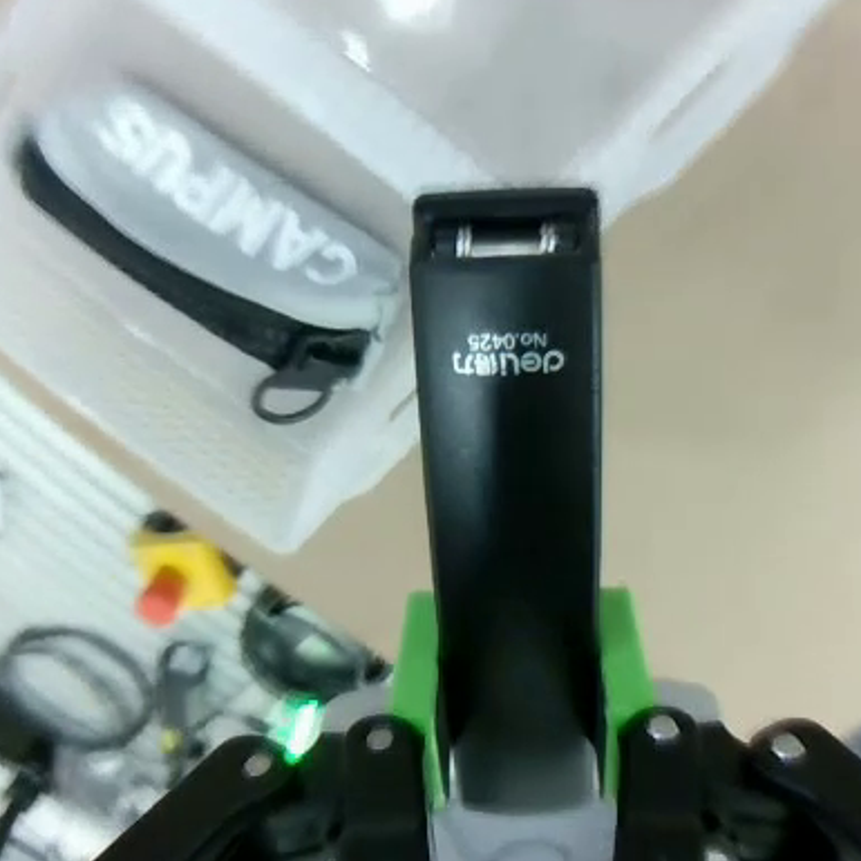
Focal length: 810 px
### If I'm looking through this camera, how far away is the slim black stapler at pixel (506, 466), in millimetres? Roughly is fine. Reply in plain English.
Estimated at 116 mm.

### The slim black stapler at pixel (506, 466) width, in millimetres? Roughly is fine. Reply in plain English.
I'd say 26 mm.

